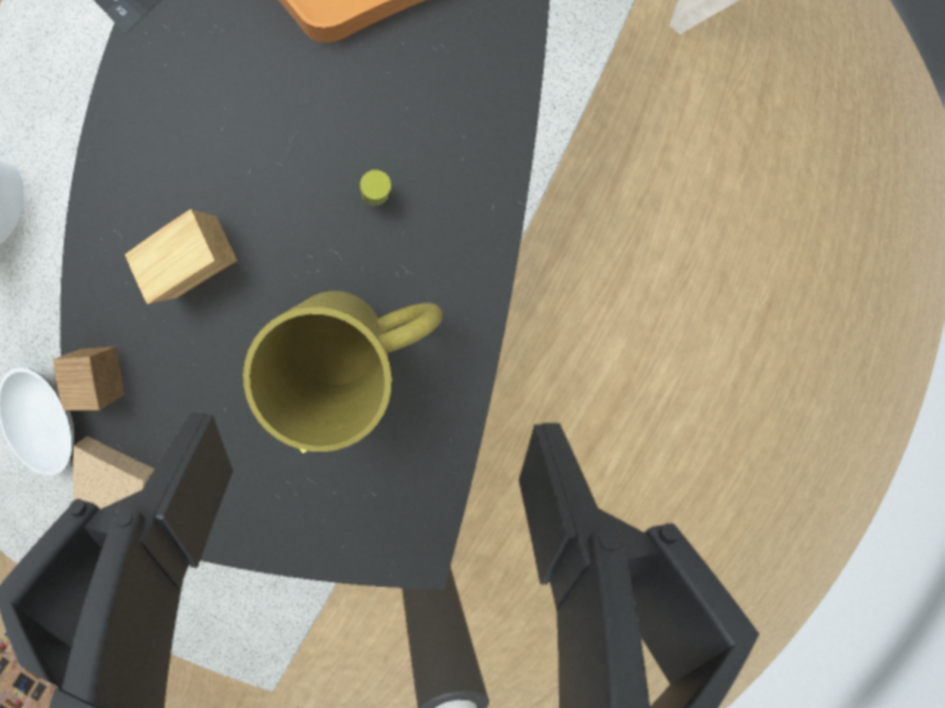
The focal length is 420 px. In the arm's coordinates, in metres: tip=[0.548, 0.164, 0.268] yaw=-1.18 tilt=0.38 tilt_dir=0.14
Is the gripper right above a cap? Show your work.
Cap: pixel (375, 188)
Going straight down, the gripper lands at: (369, 334)
Offset right in the picture ~ 0.002 m
Offset up in the picture ~ 0.099 m
Picture right, in the arm's axes = (cos(yaw), sin(yaw)) = (cos(-1.18), sin(-1.18)) = (0.381, -0.925)
Picture up, in the arm's axes = (-sin(yaw), cos(yaw)) = (0.925, 0.381)
Move = offset right * picture right + offset up * picture up = 0.002 * (0.381, -0.925) + 0.099 * (0.925, 0.381) = (0.092, 0.036) m
Target = tip + move = (0.548, 0.164) + (0.092, 0.036) = (0.640, 0.200) m
Distance to move = sqrt(0.092**2 + 0.036**2) = 0.099 m
Lined up (within 0.02 m)? 0.099 >= 0.02, so no
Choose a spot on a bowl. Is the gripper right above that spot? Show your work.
Bowl: pixel (34, 421)
Going straight down, the gripper lands at: (369, 334)
Offset right in the picture ~ -0.324 m
Offset up in the picture ~ -0.076 m
Picture right, in the arm's axes = (cos(yaw), sin(yaw)) = (cos(-1.18), sin(-1.18)) = (0.381, -0.925)
Picture up, in the arm's axes = (-sin(yaw), cos(yaw)) = (0.925, 0.381)
Move = offset right * picture right + offset up * picture up = -0.324 * (0.381, -0.925) + (-0.076) * (0.925, 0.381) = (-0.194, 0.271) m
Target = tip + move = (0.548, 0.164) + (-0.194, 0.271) = (0.354, 0.435) m
Distance to move = sqrt((-0.194)**2 + 0.271**2) = 0.333 m
Lined up (within 0.02 m)? 0.333 >= 0.02, so no
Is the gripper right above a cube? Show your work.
Cube: pixel (89, 378)
Going straight down, the gripper lands at: (369, 334)
Offset right in the picture ~ -0.211 m
Offset up in the picture ~ -0.023 m
Picture right, in the arm's axes = (cos(yaw), sin(yaw)) = (cos(-1.18), sin(-1.18)) = (0.381, -0.925)
Picture up, in the arm's axes = (-sin(yaw), cos(yaw)) = (0.925, 0.381)
Move = offset right * picture right + offset up * picture up = -0.211 * (0.381, -0.925) + (-0.023) * (0.925, 0.381) = (-0.102, 0.186) m
Target = tip + move = (0.548, 0.164) + (-0.102, 0.186) = (0.446, 0.350) m
Distance to move = sqrt((-0.102)**2 + 0.186**2) = 0.212 m
Lined up (within 0.02 m)? 0.212 >= 0.02, so no
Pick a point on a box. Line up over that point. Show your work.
Box: pixel (105, 474)
Going straight down, the gripper lands at: (369, 334)
Offset right in the picture ~ -0.228 m
Offset up in the picture ~ -0.112 m
Picture right, in the arm's axes = (cos(yaw), sin(yaw)) = (cos(-1.18), sin(-1.18)) = (0.381, -0.925)
Picture up, in the arm's axes = (-sin(yaw), cos(yaw)) = (0.925, 0.381)
Move = offset right * picture right + offset up * picture up = -0.228 * (0.381, -0.925) + (-0.112) * (0.925, 0.381) = (-0.190, 0.168) m
Target = tip + move = (0.548, 0.164) + (-0.190, 0.168) = (0.358, 0.332) m
Distance to move = sqrt((-0.190)**2 + 0.168**2) = 0.254 m
Lined up before the move (within 0.02 m)? 0.254 >= 0.02, so no
